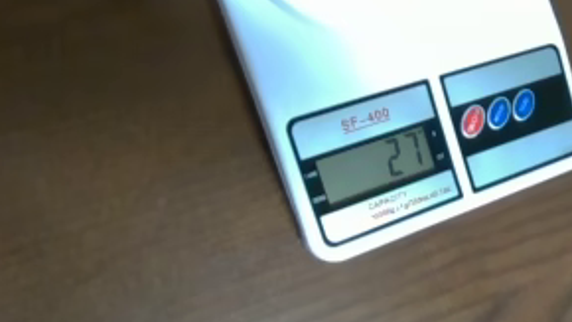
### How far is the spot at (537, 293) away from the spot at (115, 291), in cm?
19.1

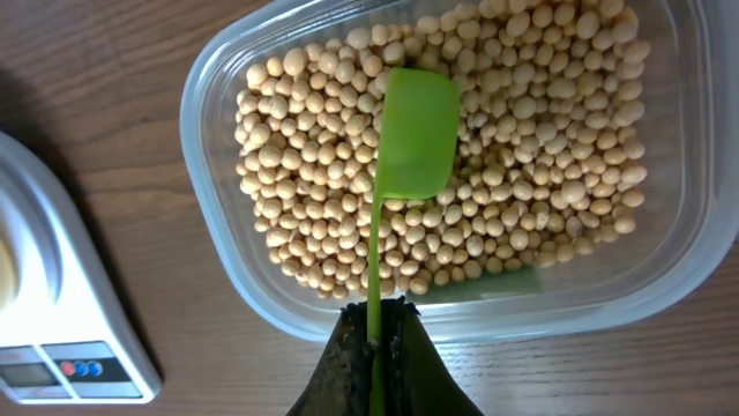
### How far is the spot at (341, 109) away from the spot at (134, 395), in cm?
27.5

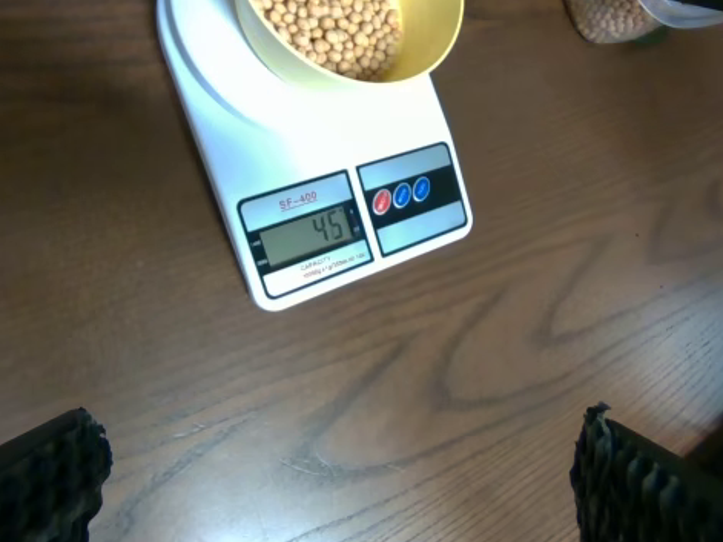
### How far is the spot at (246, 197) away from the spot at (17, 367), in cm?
13.6

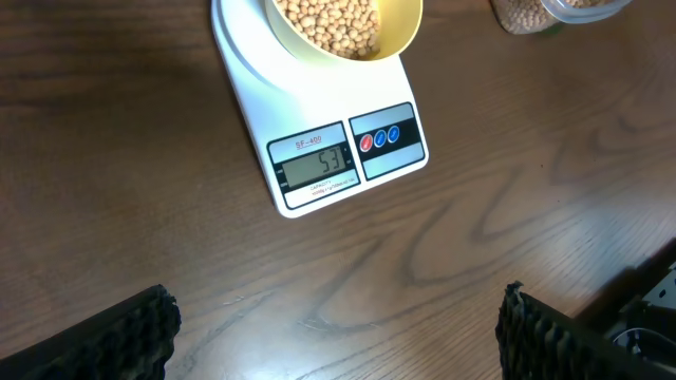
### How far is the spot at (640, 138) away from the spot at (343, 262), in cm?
49.4

